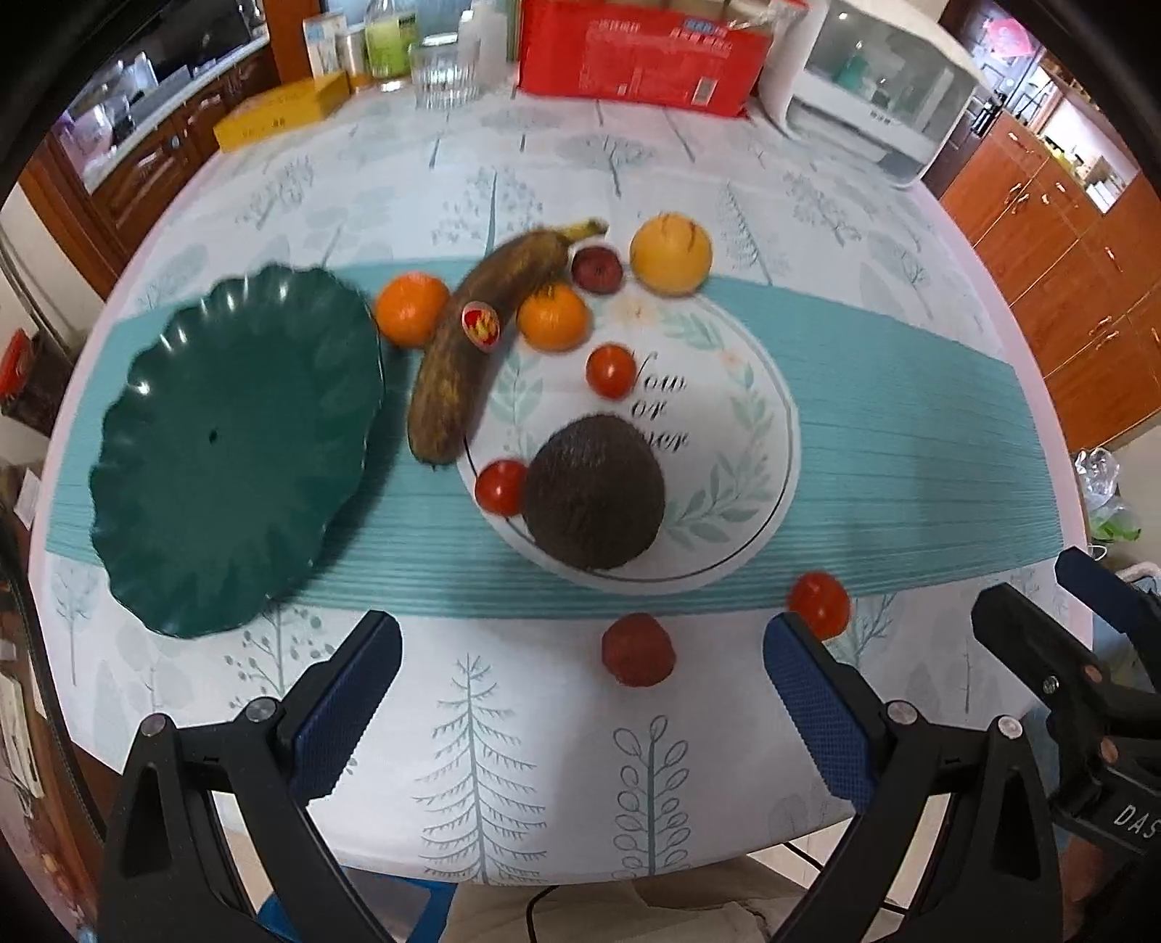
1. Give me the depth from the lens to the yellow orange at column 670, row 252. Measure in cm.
23.3 centimeters.
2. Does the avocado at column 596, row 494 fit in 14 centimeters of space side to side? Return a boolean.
True
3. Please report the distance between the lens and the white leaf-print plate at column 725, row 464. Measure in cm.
23.8 centimeters.
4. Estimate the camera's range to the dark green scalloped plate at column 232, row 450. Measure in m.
0.203 meters.
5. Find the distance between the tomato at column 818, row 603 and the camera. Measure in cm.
19.2 centimeters.
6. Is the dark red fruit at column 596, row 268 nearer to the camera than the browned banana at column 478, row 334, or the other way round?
The browned banana.
